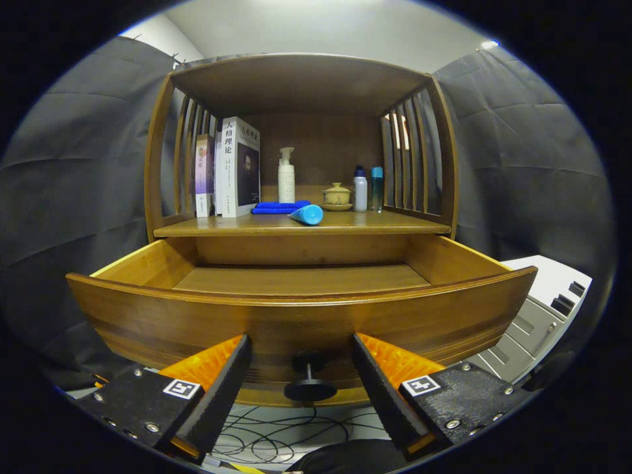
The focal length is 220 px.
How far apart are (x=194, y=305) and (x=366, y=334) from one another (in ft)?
0.405

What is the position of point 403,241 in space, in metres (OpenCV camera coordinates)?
(0.204, 0.011, 0.475)

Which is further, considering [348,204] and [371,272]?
[348,204]

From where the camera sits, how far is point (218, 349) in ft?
0.349

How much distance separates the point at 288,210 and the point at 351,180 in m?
0.274

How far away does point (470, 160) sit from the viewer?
90.1 cm

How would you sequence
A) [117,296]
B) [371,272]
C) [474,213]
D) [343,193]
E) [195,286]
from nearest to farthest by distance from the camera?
1. [117,296]
2. [195,286]
3. [371,272]
4. [343,193]
5. [474,213]

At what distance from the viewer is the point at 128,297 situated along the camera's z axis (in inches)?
4.68

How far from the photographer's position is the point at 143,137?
0.694 m

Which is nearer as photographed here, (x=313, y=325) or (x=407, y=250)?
(x=313, y=325)

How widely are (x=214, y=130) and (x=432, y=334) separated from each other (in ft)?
2.408

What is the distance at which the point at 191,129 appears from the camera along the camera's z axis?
0.399 metres

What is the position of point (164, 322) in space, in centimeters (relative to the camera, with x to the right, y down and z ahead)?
(-11.7, 7.6, 12.5)

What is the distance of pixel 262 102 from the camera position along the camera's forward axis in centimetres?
49.6

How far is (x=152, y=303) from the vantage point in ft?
0.398

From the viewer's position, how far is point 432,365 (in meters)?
0.082

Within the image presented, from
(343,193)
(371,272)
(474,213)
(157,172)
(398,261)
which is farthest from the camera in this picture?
(474,213)

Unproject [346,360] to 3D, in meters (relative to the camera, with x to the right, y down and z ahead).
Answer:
(0.026, 0.110, 0.141)

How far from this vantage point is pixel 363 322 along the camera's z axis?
134 millimetres

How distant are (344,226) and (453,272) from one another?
202 millimetres

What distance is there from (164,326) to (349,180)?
2.149 ft

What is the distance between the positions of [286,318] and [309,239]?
336 mm

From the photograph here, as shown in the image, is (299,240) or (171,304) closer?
(171,304)
